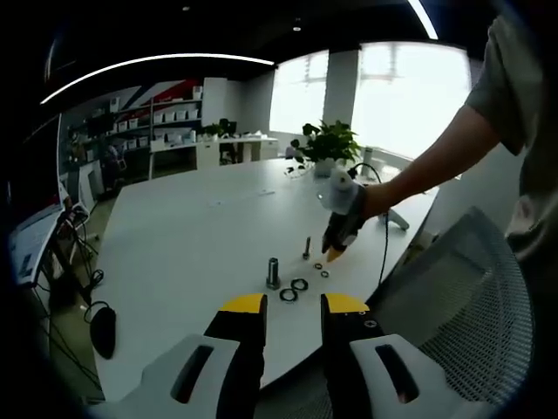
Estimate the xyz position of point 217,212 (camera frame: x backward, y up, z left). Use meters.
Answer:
(-0.616, 0.001, 0.257)

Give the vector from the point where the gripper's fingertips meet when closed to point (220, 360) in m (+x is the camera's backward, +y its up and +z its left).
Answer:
(0.077, -0.003, 0.023)

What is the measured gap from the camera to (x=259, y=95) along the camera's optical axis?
4452mm

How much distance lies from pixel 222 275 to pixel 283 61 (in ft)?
16.246

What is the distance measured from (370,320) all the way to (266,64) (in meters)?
5.577

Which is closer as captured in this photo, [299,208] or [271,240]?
[271,240]

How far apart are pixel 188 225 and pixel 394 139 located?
271.9cm

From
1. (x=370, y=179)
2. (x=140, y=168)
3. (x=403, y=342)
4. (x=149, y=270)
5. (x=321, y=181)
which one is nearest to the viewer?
(x=403, y=342)

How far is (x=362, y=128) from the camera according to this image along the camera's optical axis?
253.6cm

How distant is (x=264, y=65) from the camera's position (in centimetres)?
391.4

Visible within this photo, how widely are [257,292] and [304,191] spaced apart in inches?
23.98

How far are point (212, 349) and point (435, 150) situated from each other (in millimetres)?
386

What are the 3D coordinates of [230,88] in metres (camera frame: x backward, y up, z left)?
(-4.757, 4.000, 1.935)

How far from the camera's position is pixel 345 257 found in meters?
0.455

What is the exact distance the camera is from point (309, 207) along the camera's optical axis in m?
0.712

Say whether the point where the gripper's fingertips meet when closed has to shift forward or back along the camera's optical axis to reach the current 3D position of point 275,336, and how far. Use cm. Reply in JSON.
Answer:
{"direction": "forward", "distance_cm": 13.2}

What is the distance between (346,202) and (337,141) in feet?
2.748

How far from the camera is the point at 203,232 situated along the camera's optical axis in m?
0.499

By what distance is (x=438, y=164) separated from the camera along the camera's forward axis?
24.1 cm

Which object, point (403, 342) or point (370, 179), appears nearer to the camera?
point (403, 342)

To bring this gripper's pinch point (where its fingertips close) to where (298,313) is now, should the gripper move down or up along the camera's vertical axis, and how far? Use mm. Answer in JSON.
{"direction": "down", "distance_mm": 133}

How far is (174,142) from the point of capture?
2.648 meters

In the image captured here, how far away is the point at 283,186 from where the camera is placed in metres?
0.909

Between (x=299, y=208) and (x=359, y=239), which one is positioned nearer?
(x=359, y=239)

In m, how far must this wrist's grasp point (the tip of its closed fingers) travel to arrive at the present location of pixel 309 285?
0.267

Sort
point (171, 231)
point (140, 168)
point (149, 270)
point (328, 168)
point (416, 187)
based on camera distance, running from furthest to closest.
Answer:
point (140, 168)
point (328, 168)
point (171, 231)
point (149, 270)
point (416, 187)

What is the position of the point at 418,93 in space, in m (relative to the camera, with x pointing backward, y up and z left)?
(-1.669, 1.626, -1.756)
